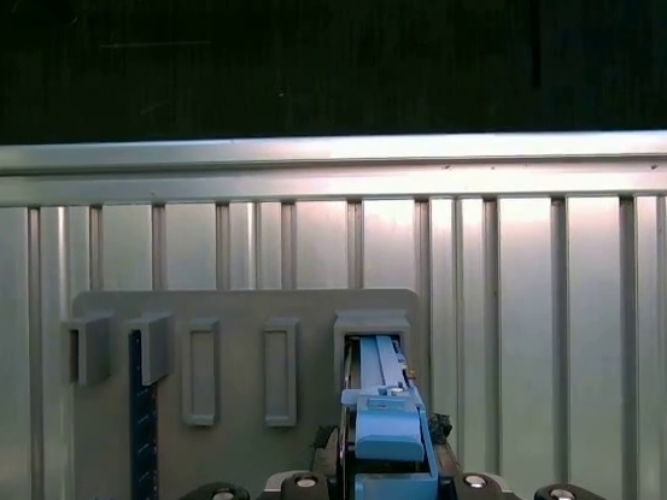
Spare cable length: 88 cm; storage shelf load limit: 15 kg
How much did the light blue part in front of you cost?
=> I can't tell what it cost from a photo.
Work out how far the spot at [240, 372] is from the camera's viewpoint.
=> Roughly 0.278 metres.
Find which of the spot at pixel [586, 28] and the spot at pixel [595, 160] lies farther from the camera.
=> The spot at pixel [586, 28].
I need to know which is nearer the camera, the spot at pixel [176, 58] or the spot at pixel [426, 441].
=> The spot at pixel [426, 441].
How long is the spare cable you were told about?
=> 88 cm
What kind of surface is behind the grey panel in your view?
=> It is a silvery metal surface with long parallel grooves.
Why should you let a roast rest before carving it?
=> Resting helps the meat hold on to its juices when it is cut.
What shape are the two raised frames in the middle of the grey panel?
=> Tall, narrow rectangles
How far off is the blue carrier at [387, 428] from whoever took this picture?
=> Roughly 0.134 metres.
